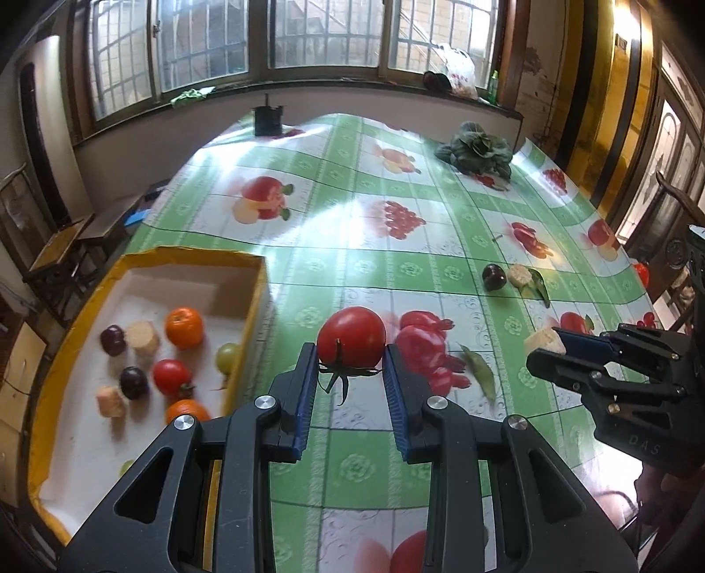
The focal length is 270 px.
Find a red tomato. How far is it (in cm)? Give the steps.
Location: (361, 333)
Edges: (318, 334), (385, 339)
Size in the image = sqrt((385 - 318)**2 + (339 - 334)**2) = 67 px
Actual size ~ 2.9 cm
Distance from the camera = focal length * actual size / size in the image = 270 * 2.9 / 67 = 11.7 cm
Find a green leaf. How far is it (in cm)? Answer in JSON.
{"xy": [478, 366], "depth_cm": 20.9}
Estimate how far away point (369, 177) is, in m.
0.43
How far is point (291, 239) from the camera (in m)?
0.31
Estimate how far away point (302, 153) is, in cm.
40.2
